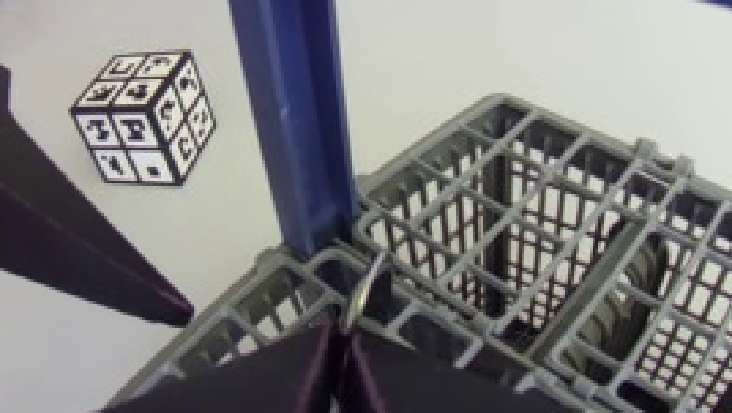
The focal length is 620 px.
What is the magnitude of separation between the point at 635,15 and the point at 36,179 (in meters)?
0.444

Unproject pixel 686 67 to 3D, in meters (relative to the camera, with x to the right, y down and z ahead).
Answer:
(0.224, -0.094, 0.383)

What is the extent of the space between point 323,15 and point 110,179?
1.024 feet

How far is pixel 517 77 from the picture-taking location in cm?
39.8

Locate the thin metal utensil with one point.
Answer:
(359,296)

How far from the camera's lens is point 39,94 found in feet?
1.589

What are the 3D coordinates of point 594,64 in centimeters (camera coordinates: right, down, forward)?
(15.7, -9.6, 39.8)

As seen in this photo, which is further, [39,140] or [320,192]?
[39,140]

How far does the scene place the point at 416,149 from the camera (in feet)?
0.572

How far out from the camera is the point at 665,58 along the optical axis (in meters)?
0.393

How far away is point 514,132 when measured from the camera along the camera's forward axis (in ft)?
0.573

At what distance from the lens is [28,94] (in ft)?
1.601

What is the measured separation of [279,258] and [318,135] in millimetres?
28

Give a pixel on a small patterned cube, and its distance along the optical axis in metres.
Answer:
(146, 118), 0.332 metres

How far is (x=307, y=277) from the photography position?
13.1 centimetres

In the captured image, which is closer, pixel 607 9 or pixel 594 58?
pixel 594 58

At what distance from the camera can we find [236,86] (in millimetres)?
437

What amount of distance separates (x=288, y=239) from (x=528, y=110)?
0.084 m

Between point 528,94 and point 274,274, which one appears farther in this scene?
point 528,94
